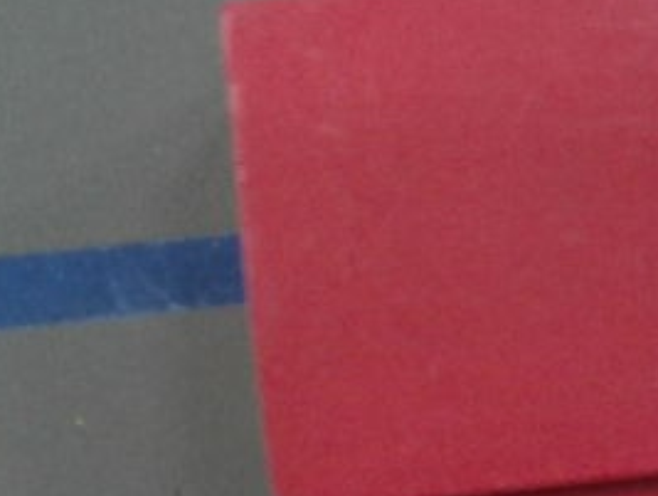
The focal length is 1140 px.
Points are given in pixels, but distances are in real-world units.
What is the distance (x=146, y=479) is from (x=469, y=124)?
0.081 metres

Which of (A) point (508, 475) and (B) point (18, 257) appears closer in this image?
(A) point (508, 475)

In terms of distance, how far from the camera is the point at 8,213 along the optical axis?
0.165 metres

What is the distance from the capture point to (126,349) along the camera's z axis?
0.543 feet

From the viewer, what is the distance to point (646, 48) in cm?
10.9

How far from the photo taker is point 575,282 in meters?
0.112

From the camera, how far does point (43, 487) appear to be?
0.168 m

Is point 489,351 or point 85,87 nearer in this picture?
point 489,351

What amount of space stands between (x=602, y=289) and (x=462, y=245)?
15 mm

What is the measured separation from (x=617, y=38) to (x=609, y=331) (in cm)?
2.9

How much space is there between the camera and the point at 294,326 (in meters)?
0.114

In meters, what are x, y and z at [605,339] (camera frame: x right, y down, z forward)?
(0.027, 0.009, 0.112)

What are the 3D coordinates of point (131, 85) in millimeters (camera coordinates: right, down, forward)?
(-27, -23, 162)

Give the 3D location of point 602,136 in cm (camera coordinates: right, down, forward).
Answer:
(2.7, -1.1, 11.0)

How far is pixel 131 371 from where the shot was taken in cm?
16.6

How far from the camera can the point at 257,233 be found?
11.4cm

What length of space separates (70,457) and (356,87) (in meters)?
0.081

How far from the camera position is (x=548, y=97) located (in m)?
0.111

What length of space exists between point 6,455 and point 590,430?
9.0 cm

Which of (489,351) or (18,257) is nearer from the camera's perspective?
(489,351)
